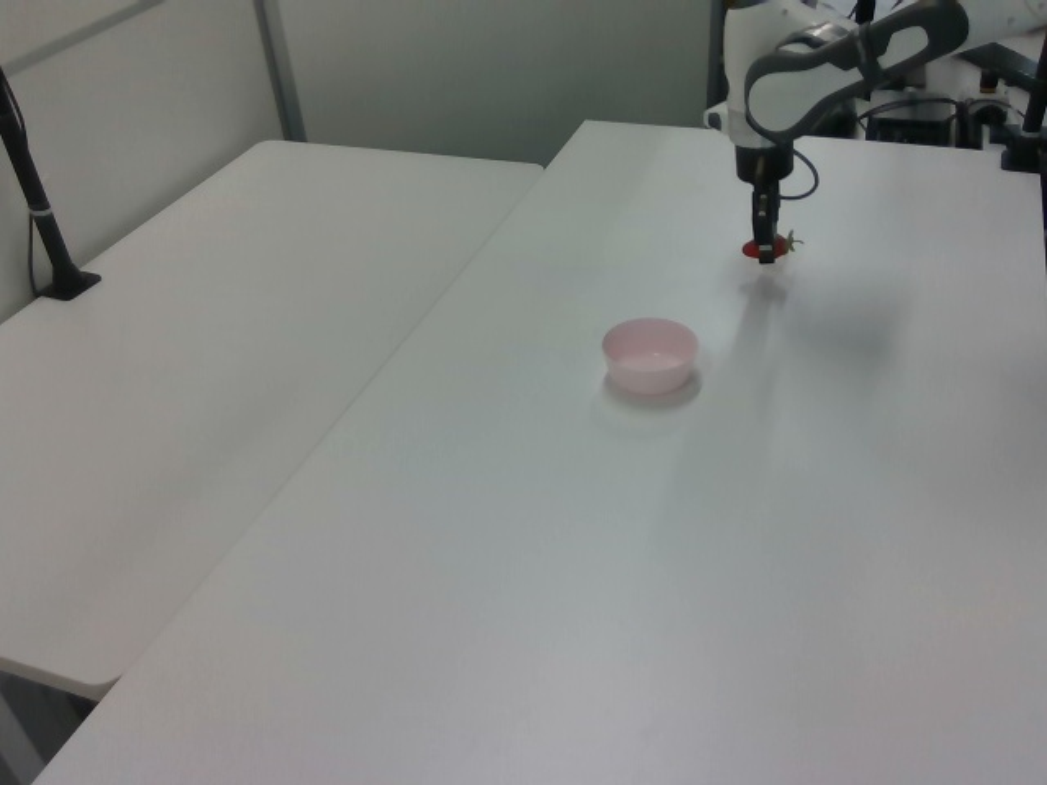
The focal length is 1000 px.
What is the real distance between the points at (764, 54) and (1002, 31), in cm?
27.9
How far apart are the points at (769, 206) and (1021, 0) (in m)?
0.413
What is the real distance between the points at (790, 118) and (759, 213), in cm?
20.2
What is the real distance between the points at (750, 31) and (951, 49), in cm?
25.8
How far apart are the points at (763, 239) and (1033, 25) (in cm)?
42.9
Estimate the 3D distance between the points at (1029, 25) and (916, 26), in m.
0.106
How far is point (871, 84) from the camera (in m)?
1.054
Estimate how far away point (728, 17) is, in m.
1.197
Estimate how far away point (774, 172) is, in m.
1.293
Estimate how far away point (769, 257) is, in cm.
137.1
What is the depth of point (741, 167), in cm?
130.7
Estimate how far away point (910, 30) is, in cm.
100.4
